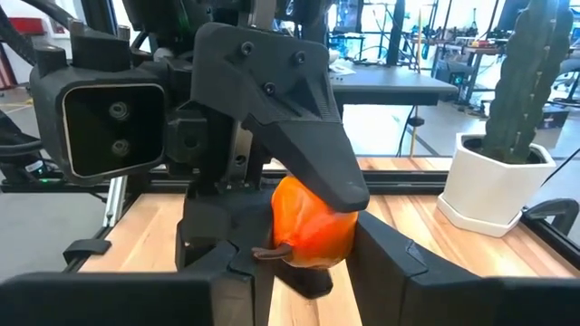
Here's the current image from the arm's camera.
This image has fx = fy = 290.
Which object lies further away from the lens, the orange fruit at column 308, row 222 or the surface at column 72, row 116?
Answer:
Farther: the surface at column 72, row 116
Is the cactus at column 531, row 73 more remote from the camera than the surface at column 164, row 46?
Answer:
Yes
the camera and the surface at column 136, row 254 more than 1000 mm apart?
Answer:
No
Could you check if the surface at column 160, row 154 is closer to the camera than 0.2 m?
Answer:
Yes
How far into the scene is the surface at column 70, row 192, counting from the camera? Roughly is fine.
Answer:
It's about 61 cm away.
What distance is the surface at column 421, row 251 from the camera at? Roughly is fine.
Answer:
The camera is 7 cm from the surface at column 421, row 251.
